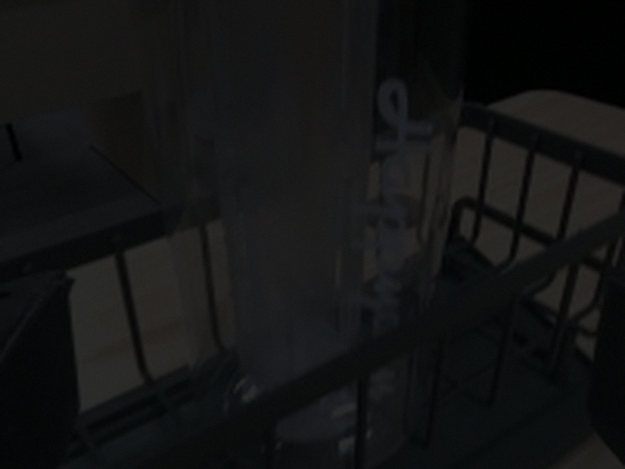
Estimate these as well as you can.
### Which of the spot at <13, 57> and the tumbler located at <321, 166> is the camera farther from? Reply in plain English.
Of the spot at <13, 57> and the tumbler located at <321, 166>, the more distant from the viewpoint is the spot at <13, 57>.

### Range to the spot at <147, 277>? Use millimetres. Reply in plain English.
The spot at <147, 277> appears at a camera distance of 363 millimetres.

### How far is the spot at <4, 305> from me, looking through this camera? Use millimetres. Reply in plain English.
In camera coordinates, the spot at <4, 305> has a depth of 83 millimetres.

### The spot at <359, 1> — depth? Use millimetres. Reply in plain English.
Measured from the camera, the spot at <359, 1> is 119 millimetres away.

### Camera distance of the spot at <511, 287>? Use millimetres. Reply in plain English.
The estimated depth of the spot at <511, 287> from the camera is 180 millimetres.

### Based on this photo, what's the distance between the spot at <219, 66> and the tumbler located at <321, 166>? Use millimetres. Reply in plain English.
The Euclidean distance from the spot at <219, 66> to the tumbler located at <321, 166> measures 28 millimetres.

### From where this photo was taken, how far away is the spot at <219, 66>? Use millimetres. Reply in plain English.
By my estimate, the spot at <219, 66> is 126 millimetres from the camera.

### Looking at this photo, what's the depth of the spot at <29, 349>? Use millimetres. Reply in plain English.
Along the camera's viewing axis, the spot at <29, 349> is 81 millimetres out.

